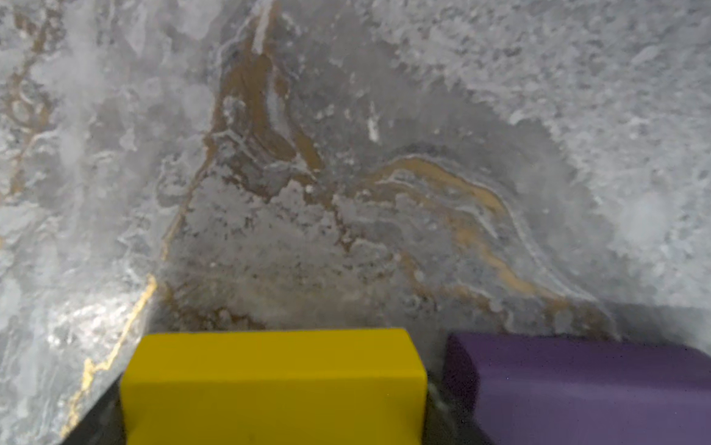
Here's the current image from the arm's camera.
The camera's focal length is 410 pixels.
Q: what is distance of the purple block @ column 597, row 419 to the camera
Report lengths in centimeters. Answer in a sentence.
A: It's 10.7 cm away.
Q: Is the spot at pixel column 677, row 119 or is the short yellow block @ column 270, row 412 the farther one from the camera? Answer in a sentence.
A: The spot at pixel column 677, row 119 is more distant.
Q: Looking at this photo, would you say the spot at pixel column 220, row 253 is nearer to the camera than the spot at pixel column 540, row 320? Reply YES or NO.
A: YES
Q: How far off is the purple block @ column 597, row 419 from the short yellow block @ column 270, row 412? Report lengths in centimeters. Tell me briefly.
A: Straight line: 7.2 cm.
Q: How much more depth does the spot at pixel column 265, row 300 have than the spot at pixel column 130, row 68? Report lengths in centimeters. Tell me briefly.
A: Roughly 2.1 cm farther from the camera.
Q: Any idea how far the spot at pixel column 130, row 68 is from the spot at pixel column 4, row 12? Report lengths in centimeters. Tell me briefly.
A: About 2.9 cm apart.
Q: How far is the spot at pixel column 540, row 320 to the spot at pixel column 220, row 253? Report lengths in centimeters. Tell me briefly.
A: About 8.1 cm, straight-line.
